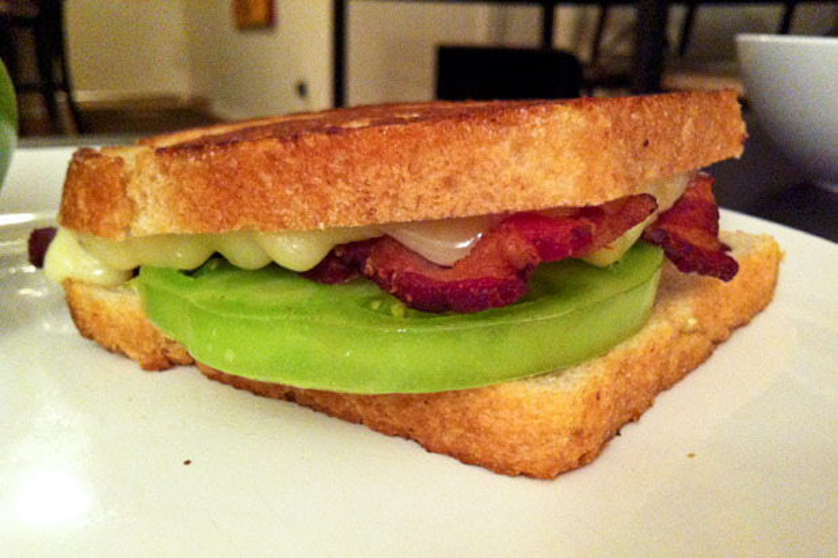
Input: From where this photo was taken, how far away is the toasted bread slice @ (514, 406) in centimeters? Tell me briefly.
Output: Looks like 17.9 cm.
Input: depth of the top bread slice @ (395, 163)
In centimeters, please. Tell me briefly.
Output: 17.5 cm.
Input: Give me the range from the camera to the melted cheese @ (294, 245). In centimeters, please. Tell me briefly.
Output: I'd say 18.6 cm.
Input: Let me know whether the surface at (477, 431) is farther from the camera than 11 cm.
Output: Yes.
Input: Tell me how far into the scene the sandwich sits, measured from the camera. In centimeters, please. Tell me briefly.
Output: The sandwich sits about 17.9 cm away.
